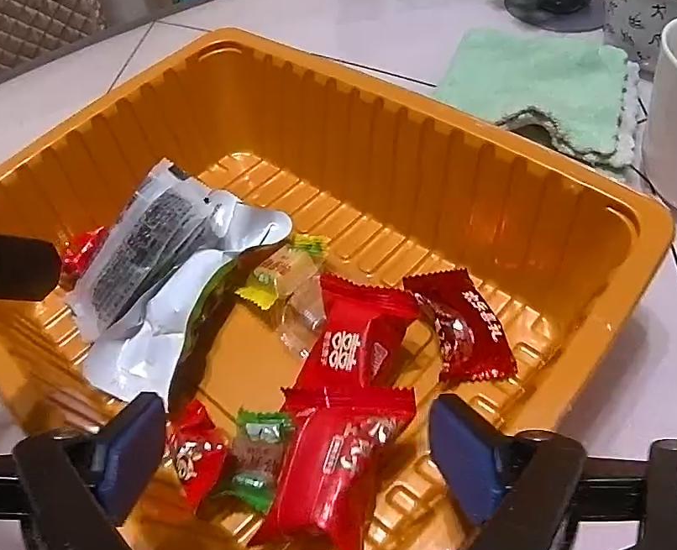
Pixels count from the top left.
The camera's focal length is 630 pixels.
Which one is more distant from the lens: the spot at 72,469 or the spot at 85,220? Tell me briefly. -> The spot at 85,220, I'd say.
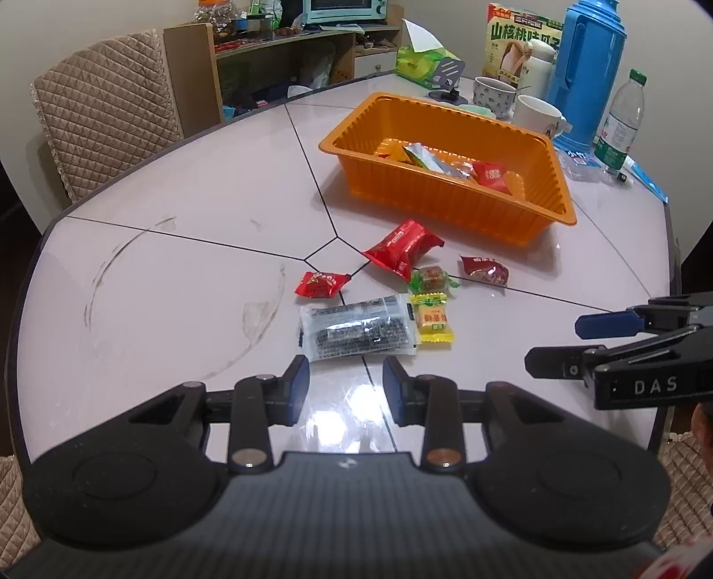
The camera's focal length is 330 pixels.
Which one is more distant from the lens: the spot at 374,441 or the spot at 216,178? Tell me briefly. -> The spot at 216,178, I'd say.
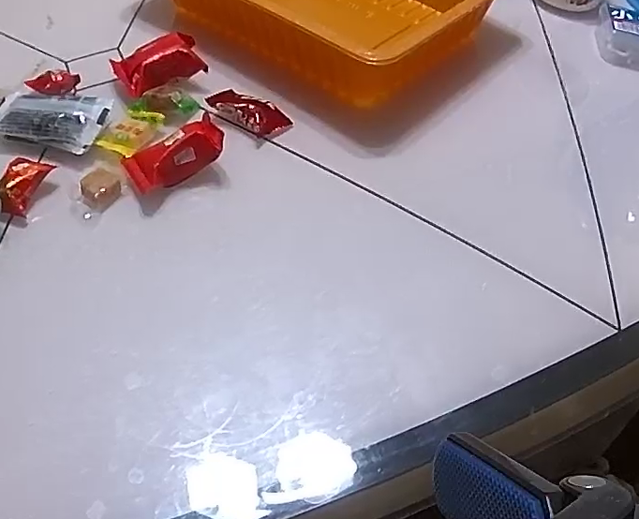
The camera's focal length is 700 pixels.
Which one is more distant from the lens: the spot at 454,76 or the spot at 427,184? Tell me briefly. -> The spot at 454,76, I'd say.
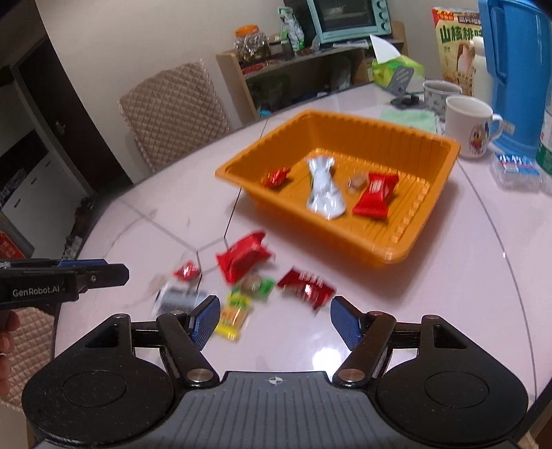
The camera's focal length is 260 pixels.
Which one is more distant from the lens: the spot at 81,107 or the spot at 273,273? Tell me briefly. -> The spot at 81,107, I'd say.
